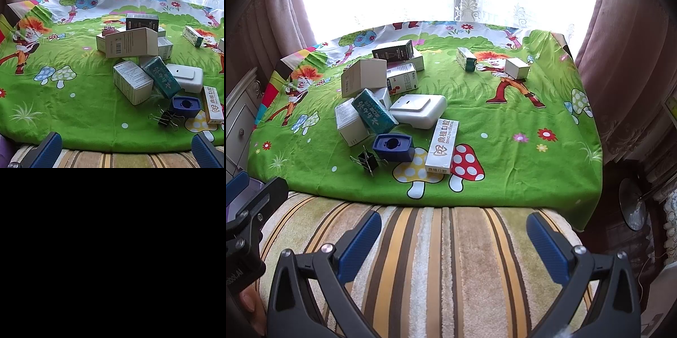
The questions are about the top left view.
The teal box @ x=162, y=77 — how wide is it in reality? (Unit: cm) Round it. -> Maybe 3 cm.
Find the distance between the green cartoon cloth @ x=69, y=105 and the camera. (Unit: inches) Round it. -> The depth is 10 in.
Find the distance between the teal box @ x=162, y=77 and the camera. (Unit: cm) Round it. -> Roughly 25 cm.
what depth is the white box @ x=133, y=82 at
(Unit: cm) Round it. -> 25 cm or so.
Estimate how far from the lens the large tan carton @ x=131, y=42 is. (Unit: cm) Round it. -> The camera is 28 cm from the large tan carton @ x=131, y=42.
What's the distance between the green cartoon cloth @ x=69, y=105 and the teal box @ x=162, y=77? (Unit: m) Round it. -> Looks like 0.17 m.
